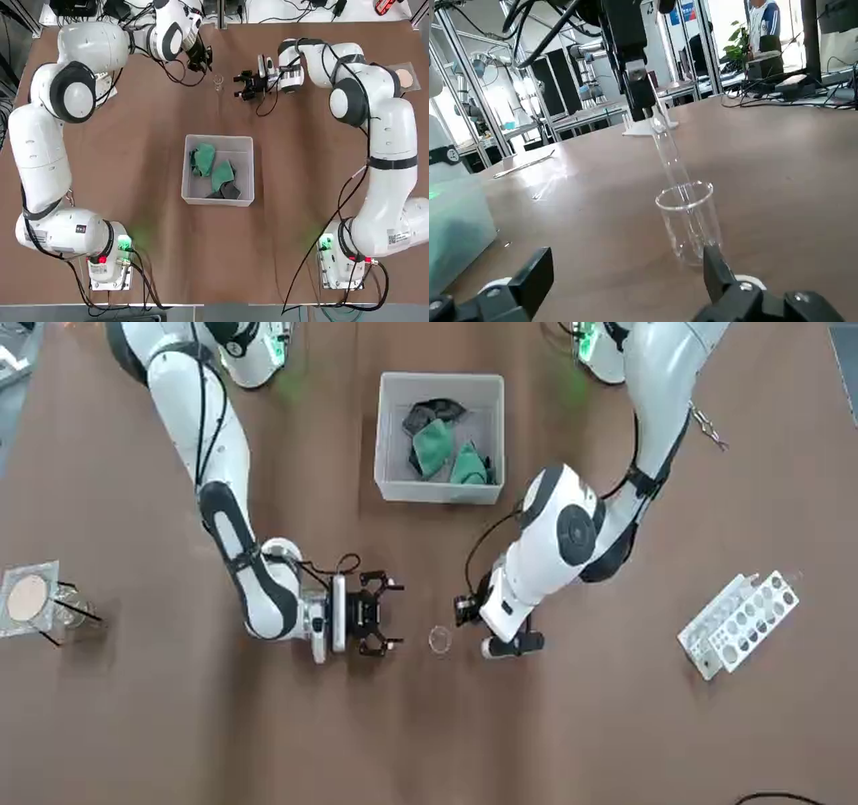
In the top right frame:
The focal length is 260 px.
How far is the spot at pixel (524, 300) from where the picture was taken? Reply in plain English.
Judging by eye, the spot at pixel (524, 300) is 10.9 cm from the camera.

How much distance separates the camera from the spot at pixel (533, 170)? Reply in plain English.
The camera is separated from the spot at pixel (533, 170) by 83.1 cm.

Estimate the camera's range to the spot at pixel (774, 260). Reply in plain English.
The scene depth at the spot at pixel (774, 260) is 19.8 cm.

